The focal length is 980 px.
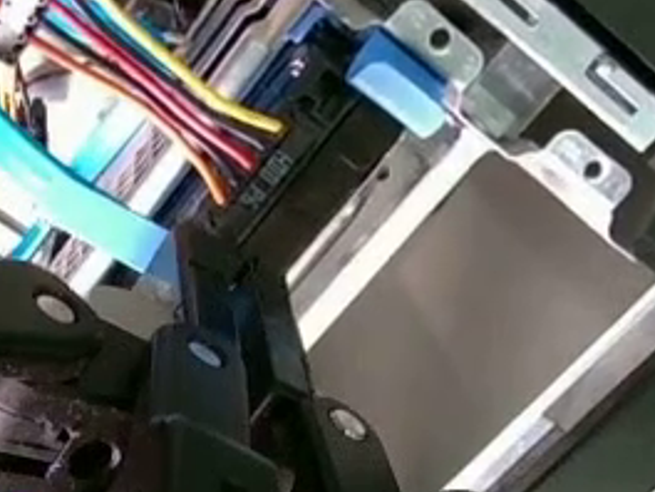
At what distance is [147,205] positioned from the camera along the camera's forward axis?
0.590 ft

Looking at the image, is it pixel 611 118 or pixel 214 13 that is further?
pixel 214 13

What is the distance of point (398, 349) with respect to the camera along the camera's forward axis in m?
0.292

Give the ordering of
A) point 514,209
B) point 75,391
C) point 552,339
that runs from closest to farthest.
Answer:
1. point 75,391
2. point 552,339
3. point 514,209

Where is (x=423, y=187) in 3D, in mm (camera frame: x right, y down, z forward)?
(16, -10, 181)

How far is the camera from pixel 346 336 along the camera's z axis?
0.328m

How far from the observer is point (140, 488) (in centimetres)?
9.3

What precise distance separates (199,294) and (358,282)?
0.158 feet

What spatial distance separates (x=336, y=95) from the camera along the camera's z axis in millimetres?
175

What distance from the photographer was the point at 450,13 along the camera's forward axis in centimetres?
16.8

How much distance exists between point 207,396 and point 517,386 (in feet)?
0.409

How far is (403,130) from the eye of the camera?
0.585 ft

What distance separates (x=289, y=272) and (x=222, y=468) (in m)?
0.091

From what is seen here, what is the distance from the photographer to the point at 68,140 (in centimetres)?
29.9

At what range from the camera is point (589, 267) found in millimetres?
225

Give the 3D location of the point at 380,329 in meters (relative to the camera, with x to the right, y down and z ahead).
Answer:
(0.016, 0.026, 0.310)

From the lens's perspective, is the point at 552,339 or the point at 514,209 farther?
the point at 514,209

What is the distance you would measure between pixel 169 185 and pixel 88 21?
1.44 inches

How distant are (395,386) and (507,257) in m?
0.046

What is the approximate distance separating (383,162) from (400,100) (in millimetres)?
16

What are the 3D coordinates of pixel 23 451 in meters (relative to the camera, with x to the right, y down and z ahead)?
(-0.034, 0.023, 0.104)

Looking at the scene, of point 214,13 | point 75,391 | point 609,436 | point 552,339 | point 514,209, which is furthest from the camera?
point 514,209

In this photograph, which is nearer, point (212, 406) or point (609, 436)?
point (212, 406)
